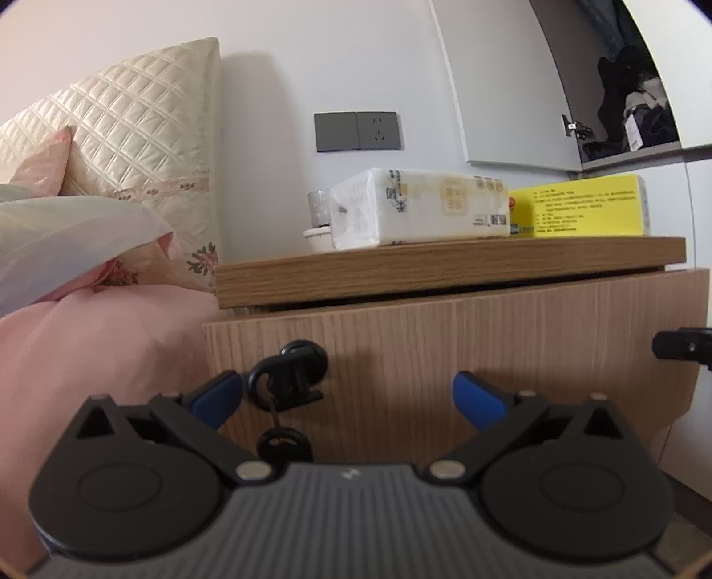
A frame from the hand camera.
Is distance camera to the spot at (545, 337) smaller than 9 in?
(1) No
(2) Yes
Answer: 2
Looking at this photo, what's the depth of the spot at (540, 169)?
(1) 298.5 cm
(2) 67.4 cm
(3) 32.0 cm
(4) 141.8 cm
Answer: 2
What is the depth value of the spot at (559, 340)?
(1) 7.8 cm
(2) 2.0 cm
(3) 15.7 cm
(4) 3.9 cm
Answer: 3
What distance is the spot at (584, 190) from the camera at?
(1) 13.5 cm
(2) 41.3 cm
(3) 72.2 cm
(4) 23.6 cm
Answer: 4
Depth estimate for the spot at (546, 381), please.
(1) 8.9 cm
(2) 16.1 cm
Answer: 2
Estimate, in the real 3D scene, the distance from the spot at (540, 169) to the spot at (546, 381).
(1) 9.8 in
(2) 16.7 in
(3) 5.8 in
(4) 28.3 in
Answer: 4
